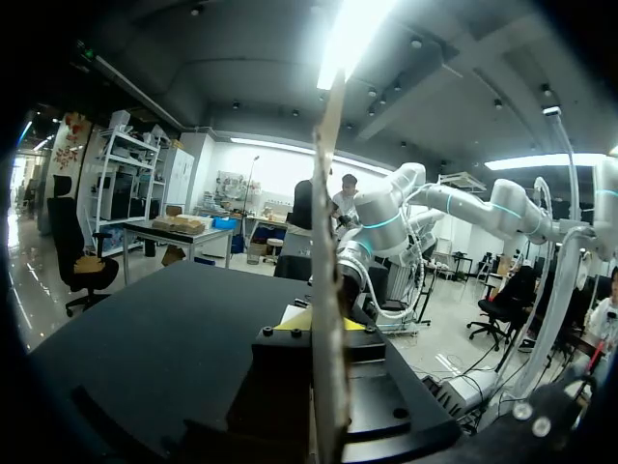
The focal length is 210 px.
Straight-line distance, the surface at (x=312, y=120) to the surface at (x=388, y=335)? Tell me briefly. Around 451 centimeters.
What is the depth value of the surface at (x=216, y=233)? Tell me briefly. The surface at (x=216, y=233) sits about 160 centimeters away.
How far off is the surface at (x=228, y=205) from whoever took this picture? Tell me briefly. Estimated at 441 centimeters.
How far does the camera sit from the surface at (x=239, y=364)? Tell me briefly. Close to 28 centimeters.
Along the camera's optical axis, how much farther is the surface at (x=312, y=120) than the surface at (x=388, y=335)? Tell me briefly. 240 centimeters.
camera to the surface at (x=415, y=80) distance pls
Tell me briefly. Roughly 183 centimeters from the viewpoint.
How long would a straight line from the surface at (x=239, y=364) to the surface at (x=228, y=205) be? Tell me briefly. Roughly 469 centimeters.
